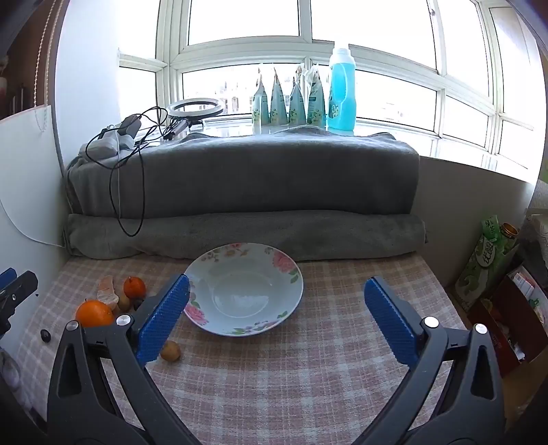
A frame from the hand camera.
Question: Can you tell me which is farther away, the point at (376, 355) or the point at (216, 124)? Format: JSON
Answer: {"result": "point at (216, 124)"}

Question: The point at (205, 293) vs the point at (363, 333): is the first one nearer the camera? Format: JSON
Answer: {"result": false}

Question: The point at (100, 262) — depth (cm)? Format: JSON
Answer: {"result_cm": 34.5}

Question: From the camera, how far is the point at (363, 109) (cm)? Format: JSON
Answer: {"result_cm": 98.9}

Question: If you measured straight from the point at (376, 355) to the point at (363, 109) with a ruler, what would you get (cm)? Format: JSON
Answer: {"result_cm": 115.8}

